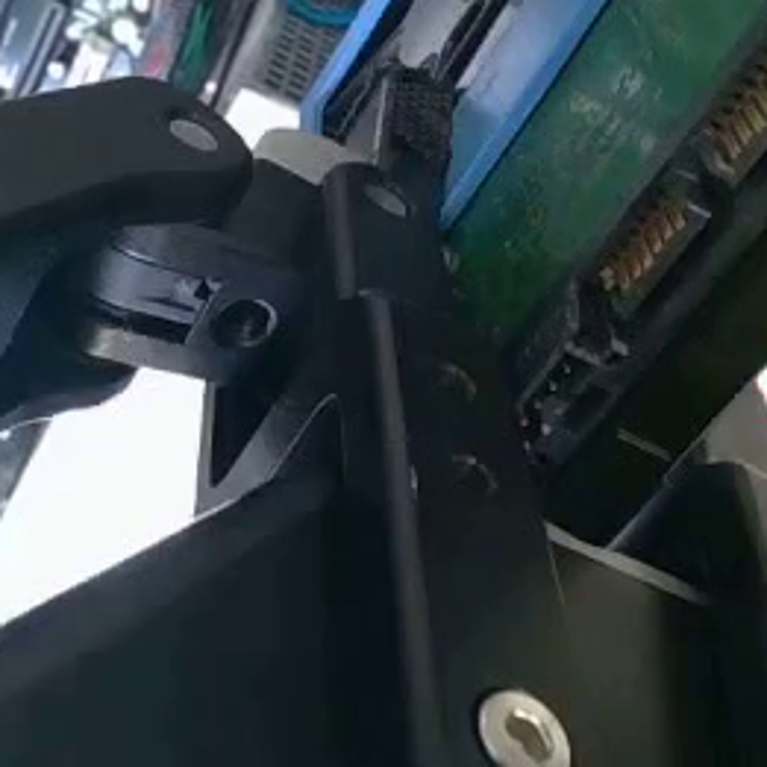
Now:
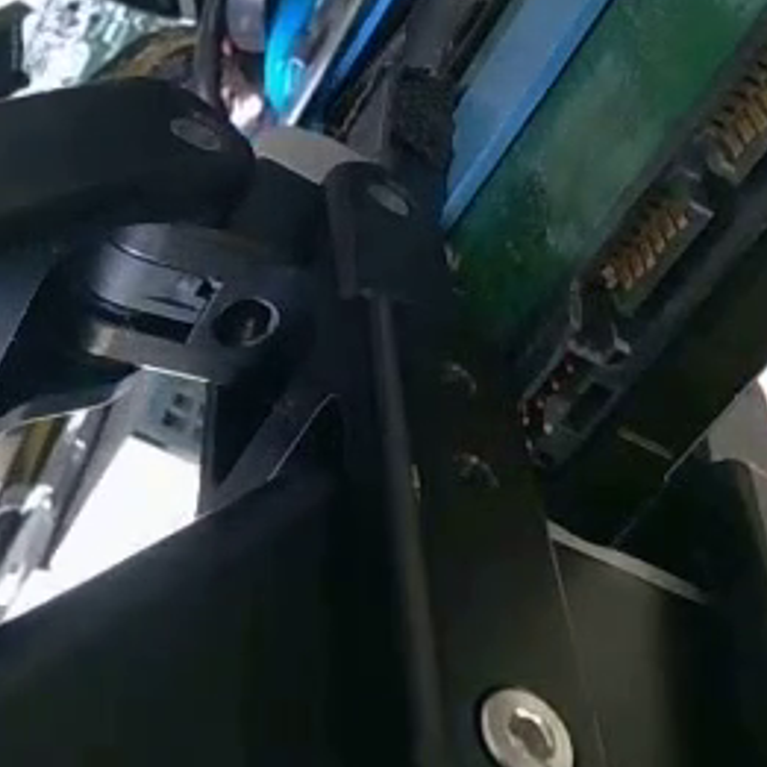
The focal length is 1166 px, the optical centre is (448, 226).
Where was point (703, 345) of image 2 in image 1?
on the gripper
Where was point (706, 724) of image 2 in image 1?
on the gripper
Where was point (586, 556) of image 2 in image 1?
on the gripper
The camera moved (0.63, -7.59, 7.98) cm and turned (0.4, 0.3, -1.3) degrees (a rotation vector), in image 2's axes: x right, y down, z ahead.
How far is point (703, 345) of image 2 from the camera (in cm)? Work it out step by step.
Match in image 1: it moves with the camera, so can't triangulate
Estimated depth ≈ 10.0 cm
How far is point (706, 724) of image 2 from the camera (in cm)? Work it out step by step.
Match in image 1: it moves with the camera, so can't triangulate
Estimated depth ≈ 8.2 cm
